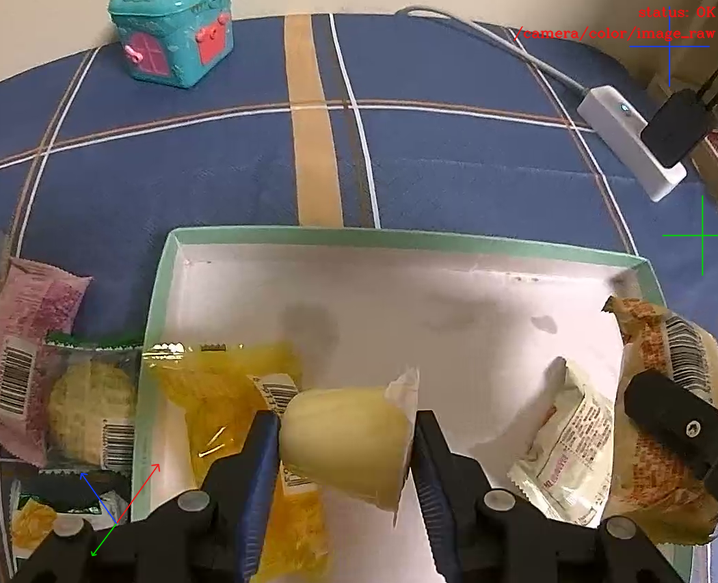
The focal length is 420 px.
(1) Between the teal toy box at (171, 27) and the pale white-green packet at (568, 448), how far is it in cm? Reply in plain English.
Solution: 35.8 cm
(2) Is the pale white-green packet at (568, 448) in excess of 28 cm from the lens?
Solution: No
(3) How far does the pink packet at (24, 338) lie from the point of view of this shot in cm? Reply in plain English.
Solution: The depth is 16.3 cm.
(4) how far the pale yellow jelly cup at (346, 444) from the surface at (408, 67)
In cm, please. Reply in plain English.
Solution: Looks like 32.5 cm.
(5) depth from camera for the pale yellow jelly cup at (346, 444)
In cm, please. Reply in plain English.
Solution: 10.1 cm from the camera.
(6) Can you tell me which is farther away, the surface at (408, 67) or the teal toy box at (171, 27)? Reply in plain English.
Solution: The farther one is the surface at (408, 67).
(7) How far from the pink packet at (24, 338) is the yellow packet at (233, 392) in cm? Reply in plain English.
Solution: Best guess: 12.2 cm.
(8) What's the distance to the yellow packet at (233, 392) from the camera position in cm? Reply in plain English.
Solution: I'd estimate 15.5 cm.
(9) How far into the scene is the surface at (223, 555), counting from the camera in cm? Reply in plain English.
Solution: About 6.0 cm.
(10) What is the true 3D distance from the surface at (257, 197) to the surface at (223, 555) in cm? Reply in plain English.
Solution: 21.6 cm
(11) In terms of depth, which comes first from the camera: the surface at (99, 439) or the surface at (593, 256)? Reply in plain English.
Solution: That would be the surface at (99, 439).
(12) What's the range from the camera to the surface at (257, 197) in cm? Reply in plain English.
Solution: I'd estimate 24.6 cm.
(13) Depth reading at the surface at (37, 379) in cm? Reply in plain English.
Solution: Estimated at 16.3 cm.
